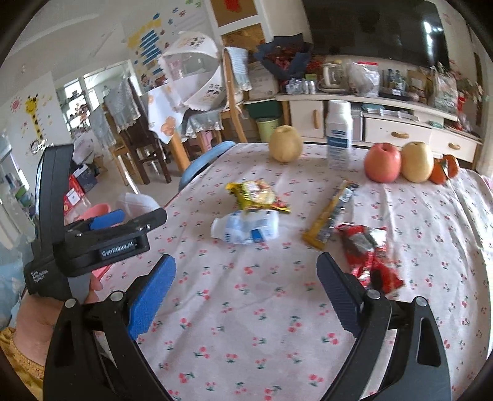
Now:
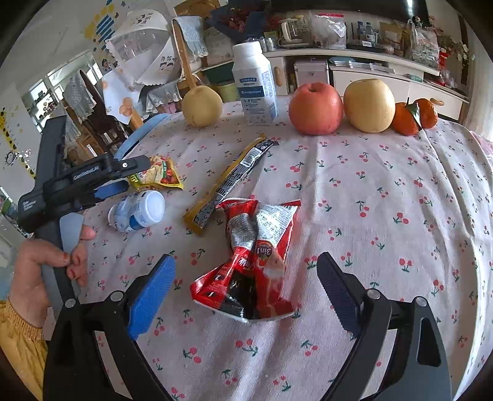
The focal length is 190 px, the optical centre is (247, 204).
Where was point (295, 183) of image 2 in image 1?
[377, 216]
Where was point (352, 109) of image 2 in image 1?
[405, 165]
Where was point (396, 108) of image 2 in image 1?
[434, 164]
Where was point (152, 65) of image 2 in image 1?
[201, 90]
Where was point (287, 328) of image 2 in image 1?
hidden
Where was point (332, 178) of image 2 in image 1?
[398, 213]
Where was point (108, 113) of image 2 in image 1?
[150, 128]
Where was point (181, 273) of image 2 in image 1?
[311, 278]
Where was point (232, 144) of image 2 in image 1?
[321, 182]
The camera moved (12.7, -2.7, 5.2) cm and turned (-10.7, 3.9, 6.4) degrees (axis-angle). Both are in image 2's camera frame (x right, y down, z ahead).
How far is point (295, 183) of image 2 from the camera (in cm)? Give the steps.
In image 1: (377, 216)
Lens distortion: too large to triangulate
Depth by eye ~ 19.5 cm
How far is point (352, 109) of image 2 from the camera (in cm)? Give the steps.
In image 1: (405, 165)
Lens distortion: too large to triangulate
Depth by eye ~ 20.4 cm
